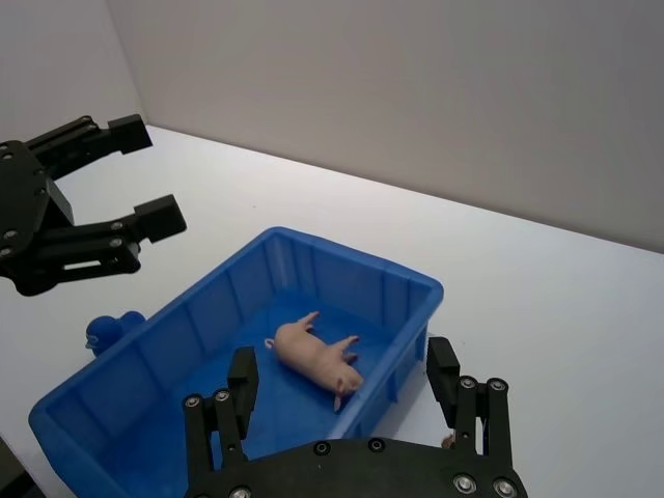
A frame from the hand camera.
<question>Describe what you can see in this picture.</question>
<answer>A pink toy animal lies on its side in a blue plastic bin on a white surface, with a small blue object beside the bin and black gripper parts at the left and bottom of the view.</answer>
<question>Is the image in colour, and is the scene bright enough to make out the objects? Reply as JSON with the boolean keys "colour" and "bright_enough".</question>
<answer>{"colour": true, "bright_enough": true}</answer>
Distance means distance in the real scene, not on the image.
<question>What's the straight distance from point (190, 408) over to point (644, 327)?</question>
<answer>15.0 in</answer>
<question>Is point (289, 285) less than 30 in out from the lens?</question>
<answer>yep</answer>
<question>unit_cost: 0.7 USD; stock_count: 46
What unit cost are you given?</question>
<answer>0.7 USD</answer>
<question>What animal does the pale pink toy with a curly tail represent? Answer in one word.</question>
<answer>Pig</answer>
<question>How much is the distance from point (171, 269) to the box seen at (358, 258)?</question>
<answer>9.8 in</answer>
